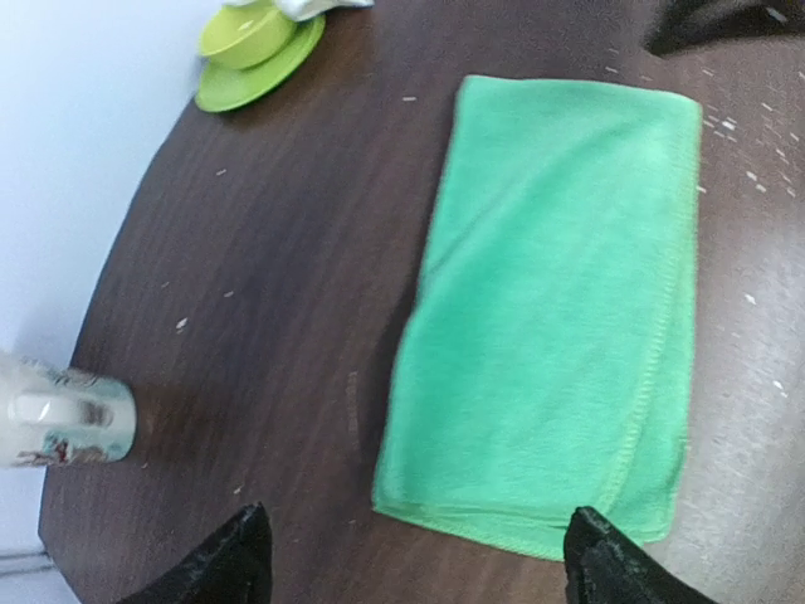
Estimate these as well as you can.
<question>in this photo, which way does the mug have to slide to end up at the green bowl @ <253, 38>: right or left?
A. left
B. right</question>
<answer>B.</answer>
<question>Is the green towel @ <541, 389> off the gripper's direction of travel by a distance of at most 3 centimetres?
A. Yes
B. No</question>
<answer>B.</answer>
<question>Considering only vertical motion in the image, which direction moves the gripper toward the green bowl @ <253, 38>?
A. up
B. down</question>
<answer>A.</answer>
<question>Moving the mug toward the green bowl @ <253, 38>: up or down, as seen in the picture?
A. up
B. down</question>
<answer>A.</answer>
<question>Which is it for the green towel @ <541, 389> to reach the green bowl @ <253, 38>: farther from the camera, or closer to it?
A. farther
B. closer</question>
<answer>A.</answer>
